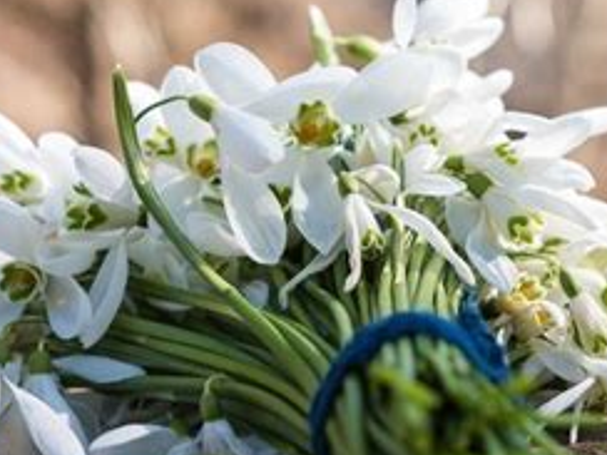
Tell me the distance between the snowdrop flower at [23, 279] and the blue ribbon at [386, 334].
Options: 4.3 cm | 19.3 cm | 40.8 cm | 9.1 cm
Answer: 9.1 cm
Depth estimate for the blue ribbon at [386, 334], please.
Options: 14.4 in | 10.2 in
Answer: 14.4 in
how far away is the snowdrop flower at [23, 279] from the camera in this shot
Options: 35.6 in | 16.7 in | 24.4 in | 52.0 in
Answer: 16.7 in
